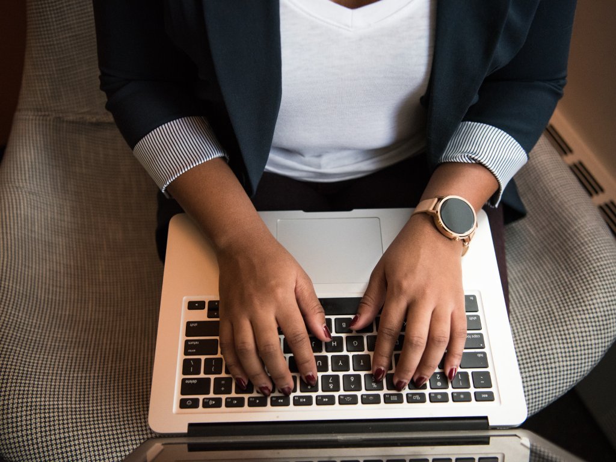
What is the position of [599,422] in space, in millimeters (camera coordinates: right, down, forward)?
(703, 462, 1167)

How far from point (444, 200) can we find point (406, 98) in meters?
0.15

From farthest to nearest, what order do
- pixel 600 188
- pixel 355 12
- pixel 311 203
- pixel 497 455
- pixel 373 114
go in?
pixel 600 188
pixel 311 203
pixel 373 114
pixel 355 12
pixel 497 455

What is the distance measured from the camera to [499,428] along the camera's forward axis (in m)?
0.58

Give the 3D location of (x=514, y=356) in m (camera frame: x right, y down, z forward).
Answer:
(0.26, 0.16, 0.60)

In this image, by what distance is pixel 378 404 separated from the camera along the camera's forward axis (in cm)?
57

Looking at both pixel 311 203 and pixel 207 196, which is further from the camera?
pixel 311 203

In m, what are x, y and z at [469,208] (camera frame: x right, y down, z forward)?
(0.21, -0.03, 0.64)

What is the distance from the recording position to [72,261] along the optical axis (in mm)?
853

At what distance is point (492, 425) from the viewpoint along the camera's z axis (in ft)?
1.87

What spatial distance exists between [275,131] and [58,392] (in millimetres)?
484

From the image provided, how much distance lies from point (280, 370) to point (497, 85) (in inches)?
20.3

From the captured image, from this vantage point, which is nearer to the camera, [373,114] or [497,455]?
[497,455]

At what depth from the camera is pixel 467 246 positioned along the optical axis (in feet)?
2.13

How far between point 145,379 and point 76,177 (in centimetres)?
44

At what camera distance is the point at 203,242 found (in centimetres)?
69

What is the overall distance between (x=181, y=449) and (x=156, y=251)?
1.55 ft

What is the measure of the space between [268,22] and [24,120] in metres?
0.64

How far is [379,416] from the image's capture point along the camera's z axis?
0.57 m

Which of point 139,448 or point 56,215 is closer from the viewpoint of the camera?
point 139,448

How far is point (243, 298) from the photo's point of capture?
0.58m

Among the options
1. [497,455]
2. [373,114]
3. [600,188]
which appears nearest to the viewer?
[497,455]

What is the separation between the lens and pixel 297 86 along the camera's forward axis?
624mm
